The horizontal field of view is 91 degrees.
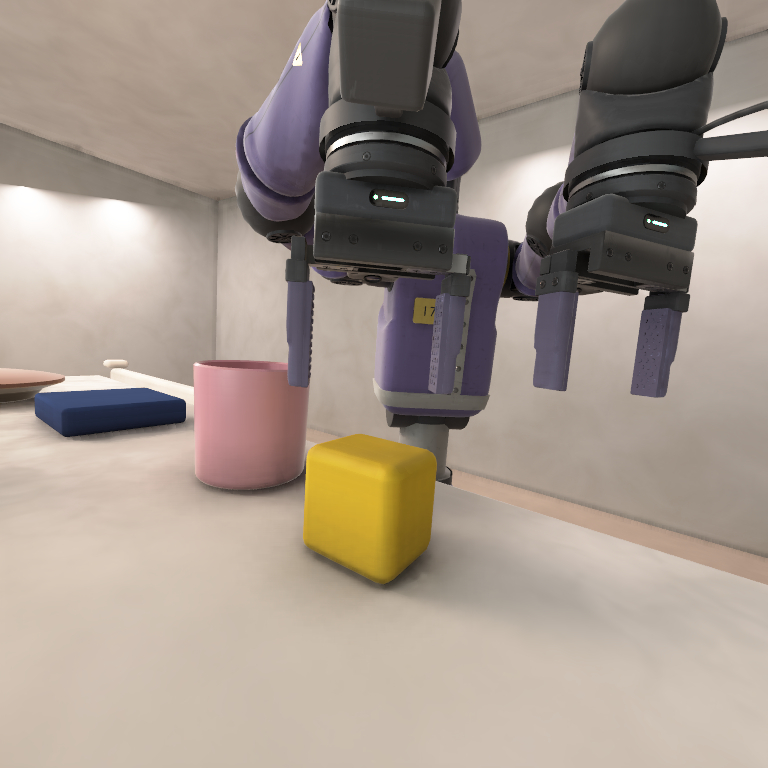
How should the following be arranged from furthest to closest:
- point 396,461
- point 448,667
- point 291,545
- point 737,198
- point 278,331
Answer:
point 278,331, point 737,198, point 291,545, point 396,461, point 448,667

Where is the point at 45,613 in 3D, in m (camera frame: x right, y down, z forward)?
(-0.135, 0.092, 0.149)

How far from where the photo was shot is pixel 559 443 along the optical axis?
2712 mm

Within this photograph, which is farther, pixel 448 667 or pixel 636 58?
pixel 636 58

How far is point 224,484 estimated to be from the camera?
0.894 ft

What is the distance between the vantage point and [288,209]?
0.326m

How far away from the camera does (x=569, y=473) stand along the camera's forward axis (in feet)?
8.798

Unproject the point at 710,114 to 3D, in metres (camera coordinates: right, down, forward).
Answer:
(1.875, -1.548, 2.141)

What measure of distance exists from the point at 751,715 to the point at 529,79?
10.782 feet

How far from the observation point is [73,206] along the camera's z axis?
399.6 cm

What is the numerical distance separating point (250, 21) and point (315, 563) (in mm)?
3050

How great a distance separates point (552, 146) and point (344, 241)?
318.7 cm

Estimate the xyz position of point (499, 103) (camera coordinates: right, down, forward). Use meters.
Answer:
(0.849, -2.062, 2.740)

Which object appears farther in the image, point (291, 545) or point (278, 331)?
point (278, 331)

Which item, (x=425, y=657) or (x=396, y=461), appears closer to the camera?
(x=425, y=657)

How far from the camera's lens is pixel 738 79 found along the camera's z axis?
2.065m

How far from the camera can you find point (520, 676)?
13.5 centimetres

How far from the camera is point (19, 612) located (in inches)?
5.86

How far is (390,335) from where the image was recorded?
60.0 cm

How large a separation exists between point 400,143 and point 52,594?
9.75 inches

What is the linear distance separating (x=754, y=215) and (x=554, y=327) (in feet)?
9.298

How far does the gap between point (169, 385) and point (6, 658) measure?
94.11 inches

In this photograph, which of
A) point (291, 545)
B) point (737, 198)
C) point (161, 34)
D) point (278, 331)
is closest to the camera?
point (291, 545)
